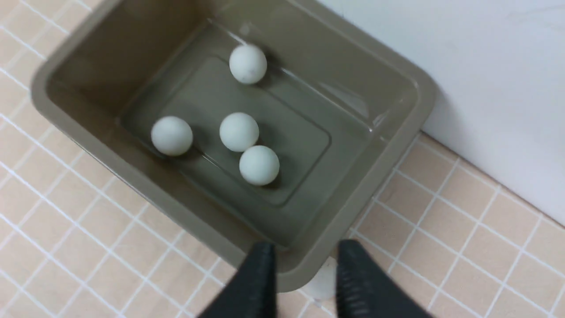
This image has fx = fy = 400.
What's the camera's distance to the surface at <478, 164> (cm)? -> Approx. 41.1 cm
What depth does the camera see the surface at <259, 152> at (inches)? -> Approx. 15.1 in
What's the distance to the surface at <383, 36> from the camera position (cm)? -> Approx. 34.9 cm
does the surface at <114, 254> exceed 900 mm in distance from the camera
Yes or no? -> No
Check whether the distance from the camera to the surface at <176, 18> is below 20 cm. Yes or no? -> No
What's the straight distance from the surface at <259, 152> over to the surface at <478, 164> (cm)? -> Approx. 22.3 cm
